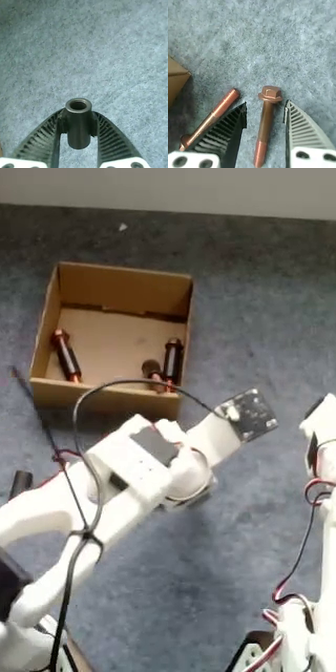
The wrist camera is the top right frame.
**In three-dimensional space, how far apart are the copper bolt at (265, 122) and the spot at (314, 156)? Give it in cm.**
My estimate is 5.9 cm.

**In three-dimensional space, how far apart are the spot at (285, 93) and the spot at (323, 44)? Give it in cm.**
My estimate is 4.9 cm.

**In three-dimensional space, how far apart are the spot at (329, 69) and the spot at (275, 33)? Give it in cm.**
My estimate is 5.3 cm.

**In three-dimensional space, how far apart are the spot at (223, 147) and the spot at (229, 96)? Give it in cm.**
My estimate is 5.6 cm.

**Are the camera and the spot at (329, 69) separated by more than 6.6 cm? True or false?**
True

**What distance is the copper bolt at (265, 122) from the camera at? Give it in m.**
0.131 m or so.

